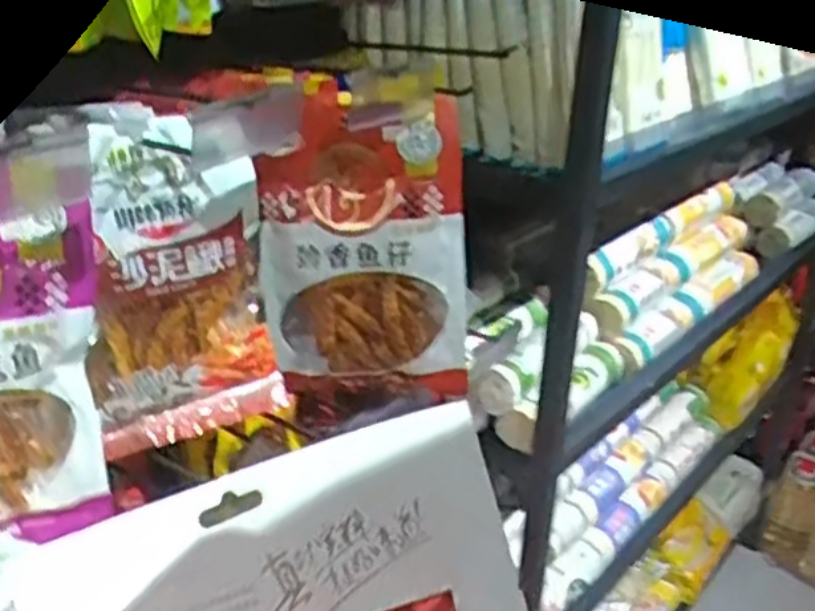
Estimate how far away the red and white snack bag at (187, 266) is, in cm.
70.8
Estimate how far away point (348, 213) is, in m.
0.745
